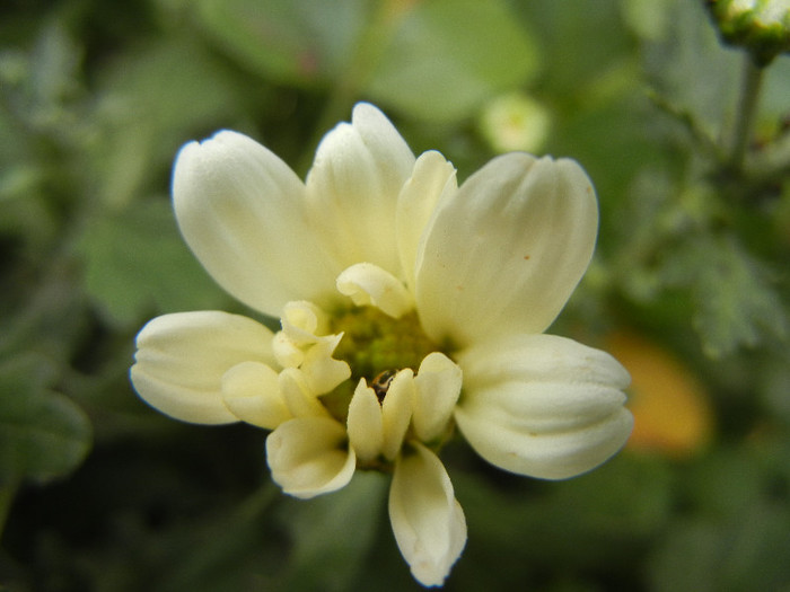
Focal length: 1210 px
<question>What distance separates the yellow-green disc florets at pixel (x=375, y=350) from the spot at pixel (x=563, y=232)?</question>
<answer>1.7 cm.</answer>
<question>What is the depth value of the spot at pixel (x=209, y=459)?</question>
<answer>11.9 cm.</answer>
<question>Let me know how far beyond the yellow-green disc florets at pixel (x=375, y=350) the spot at pixel (x=97, y=125) sits along the viewing direction.</question>
<answer>3.3 cm.</answer>
<question>How far would I have to move to get from the green stem at pixel (x=745, y=113) to the white petal at pixel (x=507, y=248) in a straight line?</question>
<answer>3.0 cm.</answer>
<question>Determine whether the green stem at pixel (x=745, y=113) is positioned farther from the camera than the spot at pixel (x=564, y=406).</question>
<answer>Yes.</answer>
